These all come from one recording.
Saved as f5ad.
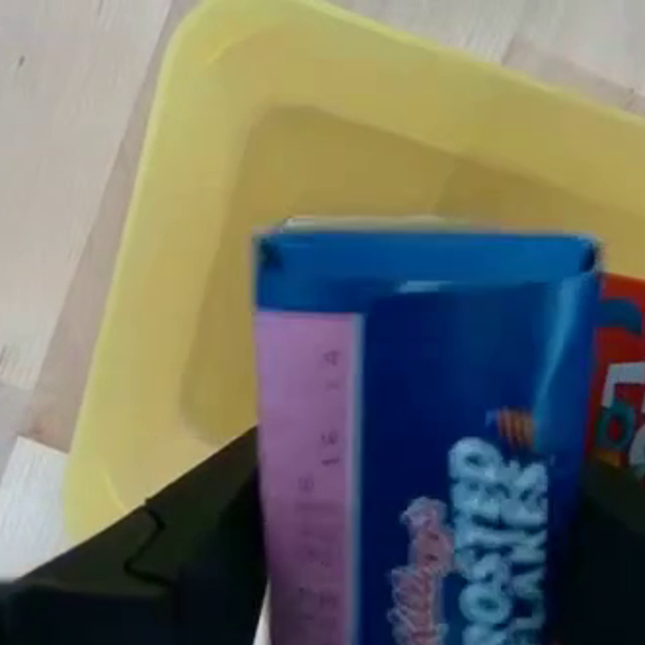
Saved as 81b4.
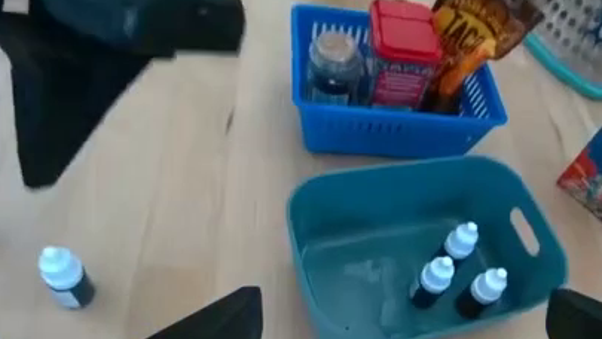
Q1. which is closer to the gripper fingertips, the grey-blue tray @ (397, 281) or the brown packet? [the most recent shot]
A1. The grey-blue tray.

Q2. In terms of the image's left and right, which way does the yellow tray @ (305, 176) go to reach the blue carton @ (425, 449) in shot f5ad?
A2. Right.

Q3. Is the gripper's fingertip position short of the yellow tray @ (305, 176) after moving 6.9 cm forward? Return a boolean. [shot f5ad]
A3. True

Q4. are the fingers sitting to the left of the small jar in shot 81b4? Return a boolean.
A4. False

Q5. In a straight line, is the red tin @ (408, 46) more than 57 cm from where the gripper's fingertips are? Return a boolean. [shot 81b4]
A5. False

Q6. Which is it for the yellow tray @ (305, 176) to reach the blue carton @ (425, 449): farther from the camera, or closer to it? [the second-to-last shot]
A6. Closer.

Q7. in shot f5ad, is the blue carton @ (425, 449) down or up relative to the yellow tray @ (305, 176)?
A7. Down.

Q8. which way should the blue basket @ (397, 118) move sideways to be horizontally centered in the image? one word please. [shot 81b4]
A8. Left.

